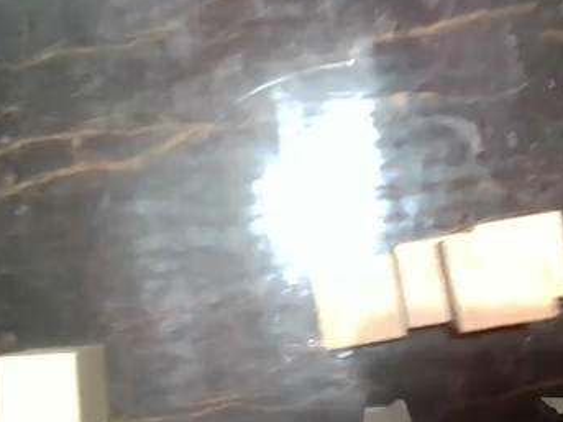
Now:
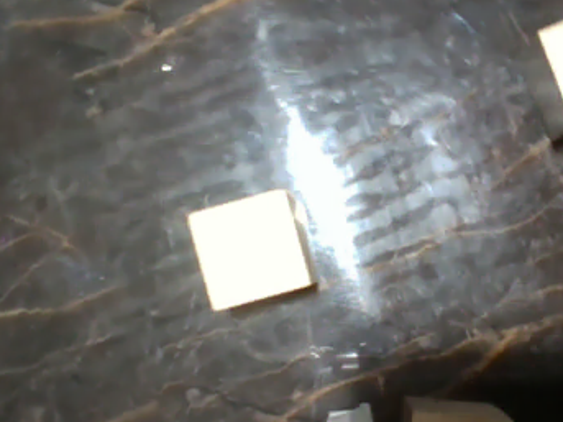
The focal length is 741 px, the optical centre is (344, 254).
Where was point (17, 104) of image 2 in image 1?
out of view
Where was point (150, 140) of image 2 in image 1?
out of view
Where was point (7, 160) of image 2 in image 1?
out of view
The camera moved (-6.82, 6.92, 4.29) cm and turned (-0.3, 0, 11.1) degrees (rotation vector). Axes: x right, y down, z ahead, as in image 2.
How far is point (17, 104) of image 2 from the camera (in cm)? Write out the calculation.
Same point in image 1: out of view, so can't triangulate
Depth ~ 25.0 cm
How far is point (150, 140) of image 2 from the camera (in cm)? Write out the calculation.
Same point in image 1: out of view, so can't triangulate
Depth ~ 24.9 cm
